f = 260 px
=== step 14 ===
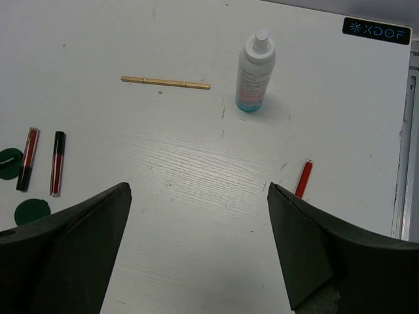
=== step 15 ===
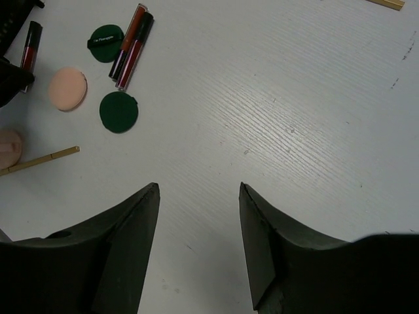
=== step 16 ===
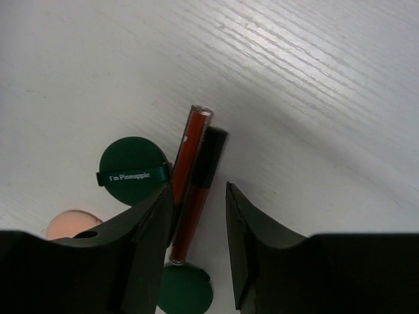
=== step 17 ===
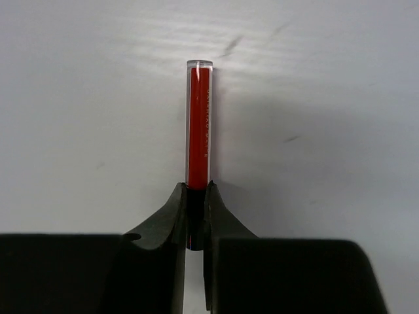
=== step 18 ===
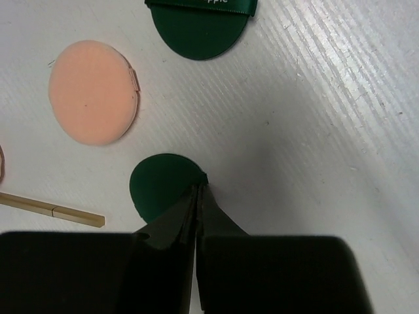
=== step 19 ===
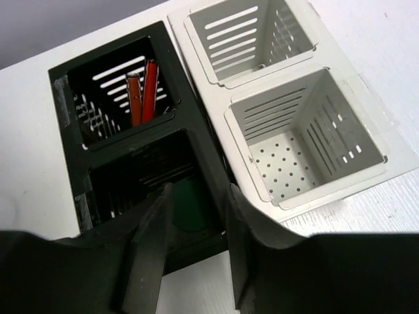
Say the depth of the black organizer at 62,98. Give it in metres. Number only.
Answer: 0.203
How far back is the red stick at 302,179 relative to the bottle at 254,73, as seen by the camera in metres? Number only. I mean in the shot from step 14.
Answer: 0.071
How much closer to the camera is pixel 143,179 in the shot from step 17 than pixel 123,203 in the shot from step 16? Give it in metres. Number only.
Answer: 0.029
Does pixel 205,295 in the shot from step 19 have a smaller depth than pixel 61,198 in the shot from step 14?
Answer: yes
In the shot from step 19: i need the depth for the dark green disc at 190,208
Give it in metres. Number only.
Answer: 0.262
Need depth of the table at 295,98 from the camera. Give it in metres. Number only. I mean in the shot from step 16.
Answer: 0.151
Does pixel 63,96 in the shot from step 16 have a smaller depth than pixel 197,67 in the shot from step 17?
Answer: no
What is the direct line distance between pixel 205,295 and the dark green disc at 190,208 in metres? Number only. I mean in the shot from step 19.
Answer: 0.093
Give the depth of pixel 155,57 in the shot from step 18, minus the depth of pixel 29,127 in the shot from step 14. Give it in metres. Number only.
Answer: -0.291
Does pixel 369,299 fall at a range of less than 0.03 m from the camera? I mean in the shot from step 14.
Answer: no
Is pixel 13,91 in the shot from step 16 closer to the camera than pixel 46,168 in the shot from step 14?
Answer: yes
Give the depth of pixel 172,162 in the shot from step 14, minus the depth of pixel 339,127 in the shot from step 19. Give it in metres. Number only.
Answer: 0.208
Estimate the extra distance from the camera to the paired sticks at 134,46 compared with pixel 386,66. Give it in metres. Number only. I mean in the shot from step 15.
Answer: 0.057
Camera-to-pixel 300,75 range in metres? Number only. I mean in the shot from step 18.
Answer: 0.120
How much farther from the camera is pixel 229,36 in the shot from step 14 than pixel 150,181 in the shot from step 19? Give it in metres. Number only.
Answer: 0.206
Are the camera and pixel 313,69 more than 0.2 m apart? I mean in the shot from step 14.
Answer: yes
